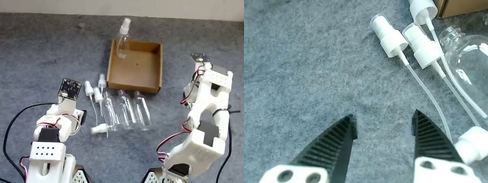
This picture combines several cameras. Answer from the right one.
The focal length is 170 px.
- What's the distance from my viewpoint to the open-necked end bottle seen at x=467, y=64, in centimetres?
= 15.6
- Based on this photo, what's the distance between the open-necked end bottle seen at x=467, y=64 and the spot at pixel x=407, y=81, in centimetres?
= 5.4
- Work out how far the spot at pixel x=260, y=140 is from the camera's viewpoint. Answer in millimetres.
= 191
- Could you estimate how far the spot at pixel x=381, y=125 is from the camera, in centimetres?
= 17.0
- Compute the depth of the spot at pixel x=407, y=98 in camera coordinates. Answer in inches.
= 6.7
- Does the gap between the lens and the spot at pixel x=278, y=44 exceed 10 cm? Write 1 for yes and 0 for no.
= 1
